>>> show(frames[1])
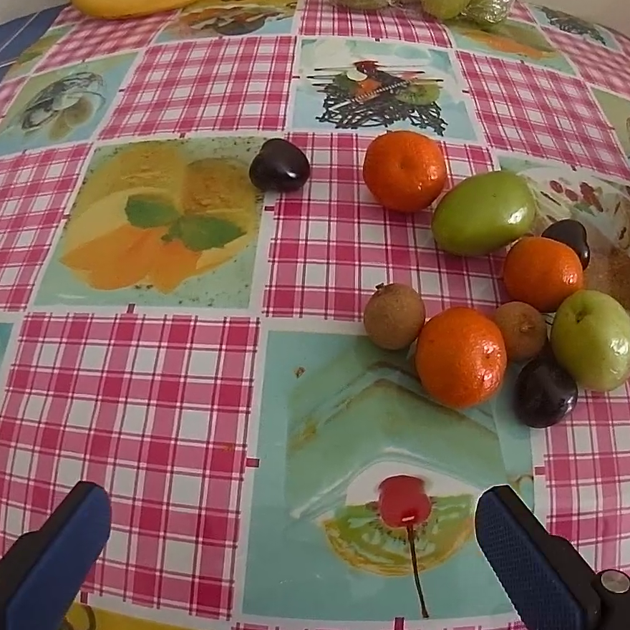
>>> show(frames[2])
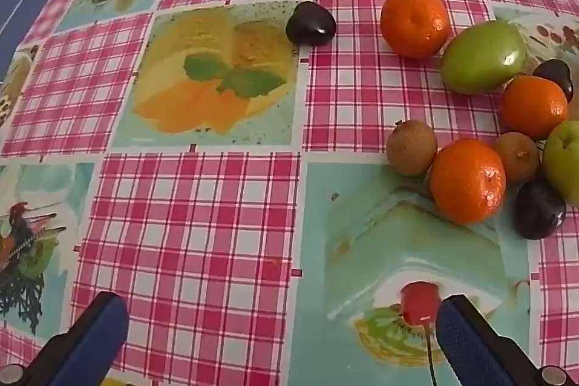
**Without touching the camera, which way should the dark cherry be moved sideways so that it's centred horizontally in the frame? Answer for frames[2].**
left

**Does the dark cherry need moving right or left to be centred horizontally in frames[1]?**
left

